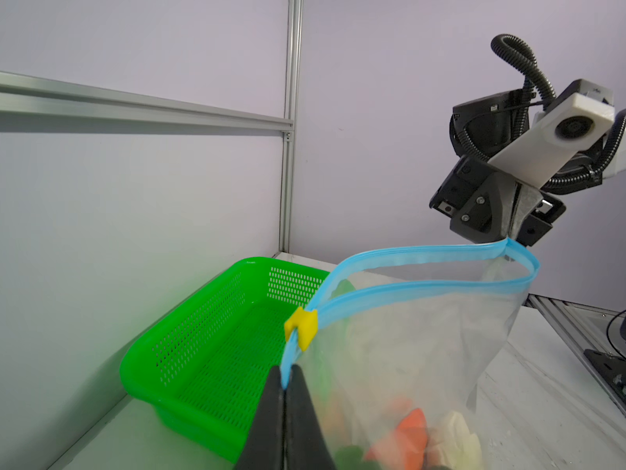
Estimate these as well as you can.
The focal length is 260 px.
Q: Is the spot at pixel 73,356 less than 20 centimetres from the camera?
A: no
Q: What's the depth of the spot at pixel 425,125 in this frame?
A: ~74.3 centimetres
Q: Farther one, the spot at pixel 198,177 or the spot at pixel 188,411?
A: the spot at pixel 198,177
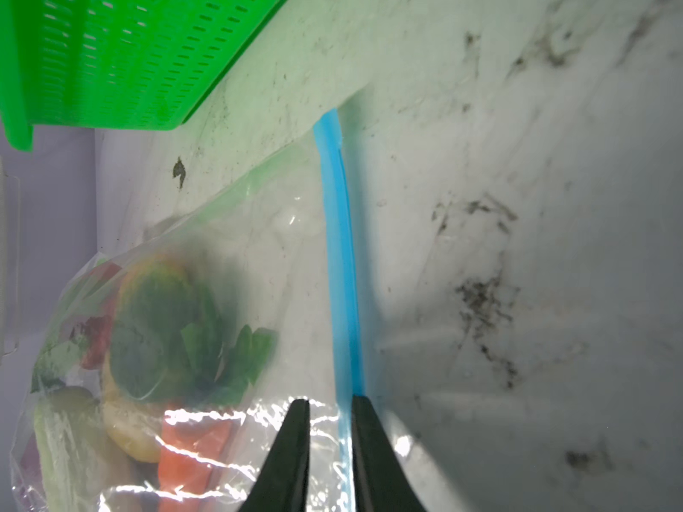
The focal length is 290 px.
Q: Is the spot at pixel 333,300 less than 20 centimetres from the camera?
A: yes
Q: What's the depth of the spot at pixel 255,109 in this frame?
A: ~15.6 centimetres
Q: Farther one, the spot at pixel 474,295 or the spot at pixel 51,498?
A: the spot at pixel 51,498
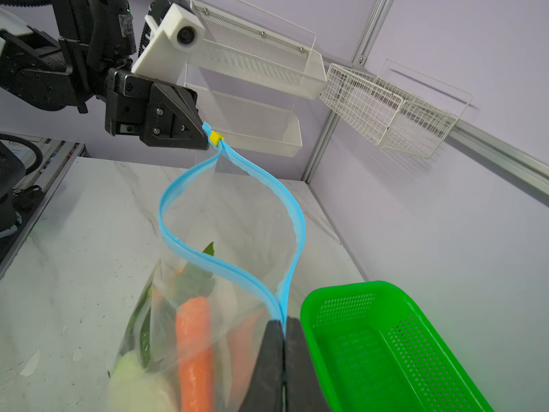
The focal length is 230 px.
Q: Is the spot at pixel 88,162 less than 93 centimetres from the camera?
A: yes
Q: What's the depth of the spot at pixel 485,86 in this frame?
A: ~40.0 centimetres
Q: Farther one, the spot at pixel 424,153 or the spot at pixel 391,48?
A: the spot at pixel 391,48
